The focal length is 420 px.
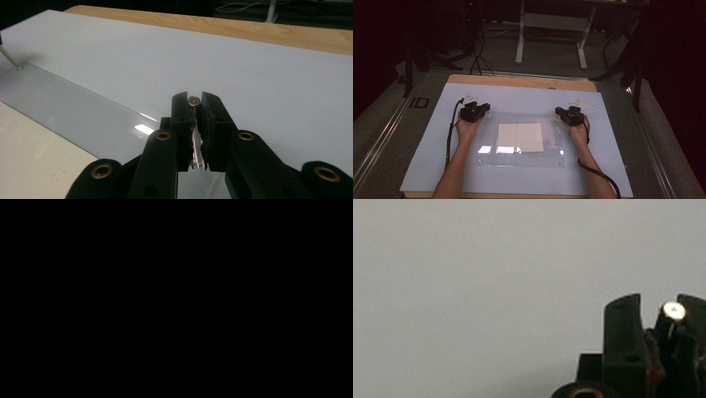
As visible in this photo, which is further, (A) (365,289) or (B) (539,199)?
(B) (539,199)

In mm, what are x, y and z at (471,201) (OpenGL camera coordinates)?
(-28, 49, -227)

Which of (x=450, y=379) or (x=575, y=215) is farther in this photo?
(x=575, y=215)

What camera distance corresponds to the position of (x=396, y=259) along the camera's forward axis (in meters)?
0.195

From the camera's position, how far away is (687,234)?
21.8 cm

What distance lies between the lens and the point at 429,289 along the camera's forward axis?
183 mm

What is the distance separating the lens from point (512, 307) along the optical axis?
6.96 inches

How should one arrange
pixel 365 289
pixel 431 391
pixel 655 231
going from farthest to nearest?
1. pixel 655 231
2. pixel 365 289
3. pixel 431 391

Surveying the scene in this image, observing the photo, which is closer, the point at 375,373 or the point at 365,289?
the point at 375,373

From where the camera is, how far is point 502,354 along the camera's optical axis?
0.161 metres

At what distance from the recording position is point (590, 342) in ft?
0.541

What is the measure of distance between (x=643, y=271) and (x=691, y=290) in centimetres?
2.5

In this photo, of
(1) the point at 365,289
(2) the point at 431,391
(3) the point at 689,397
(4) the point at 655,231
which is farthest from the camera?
(4) the point at 655,231

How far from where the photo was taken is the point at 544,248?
0.671 ft

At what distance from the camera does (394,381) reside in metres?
0.152

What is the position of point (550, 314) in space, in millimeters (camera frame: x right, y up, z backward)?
(9, -6, -175)

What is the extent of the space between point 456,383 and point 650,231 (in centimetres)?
13.0

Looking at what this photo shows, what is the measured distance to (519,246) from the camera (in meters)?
0.204

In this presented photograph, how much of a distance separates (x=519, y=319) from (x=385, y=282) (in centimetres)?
5.7

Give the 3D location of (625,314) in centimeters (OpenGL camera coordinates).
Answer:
(2.3, -0.4, -9.6)

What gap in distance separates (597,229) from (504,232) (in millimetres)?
47

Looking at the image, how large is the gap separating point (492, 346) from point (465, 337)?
0.011 m

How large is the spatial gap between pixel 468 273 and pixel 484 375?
5.4 cm
